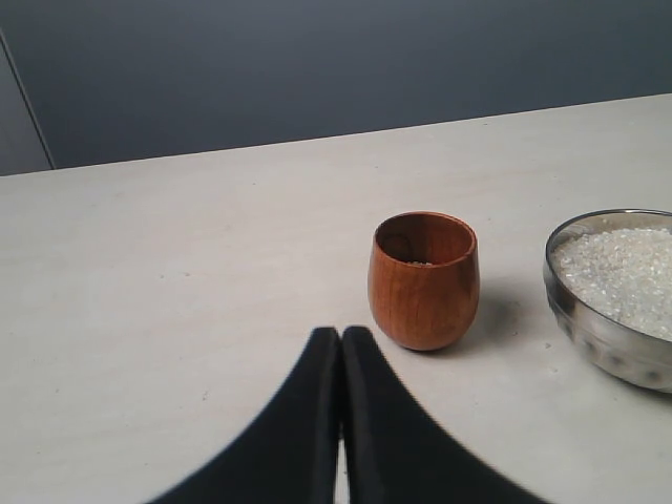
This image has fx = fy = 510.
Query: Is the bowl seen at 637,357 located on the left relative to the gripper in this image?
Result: Nope.
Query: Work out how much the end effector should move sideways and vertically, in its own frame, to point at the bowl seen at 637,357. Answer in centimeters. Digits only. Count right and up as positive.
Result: (16.3, -9.3)
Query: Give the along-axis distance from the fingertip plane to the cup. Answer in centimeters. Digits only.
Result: 18.3
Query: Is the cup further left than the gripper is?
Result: Nope.
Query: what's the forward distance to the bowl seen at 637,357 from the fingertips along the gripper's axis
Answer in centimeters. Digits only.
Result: 14.0
